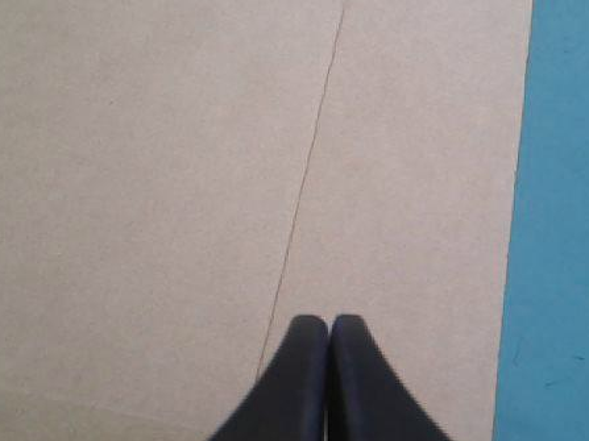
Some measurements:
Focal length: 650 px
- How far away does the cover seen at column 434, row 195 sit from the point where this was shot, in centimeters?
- Roughly 30.4 cm
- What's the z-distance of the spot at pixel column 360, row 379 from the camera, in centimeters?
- Roughly 9.5 cm
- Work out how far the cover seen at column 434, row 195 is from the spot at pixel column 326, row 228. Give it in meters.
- Roughly 0.054 m
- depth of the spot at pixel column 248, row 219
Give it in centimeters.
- Roughly 29.8 cm
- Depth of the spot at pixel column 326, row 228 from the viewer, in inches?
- Roughly 11.7 in
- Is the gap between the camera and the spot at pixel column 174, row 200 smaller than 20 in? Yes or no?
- Yes
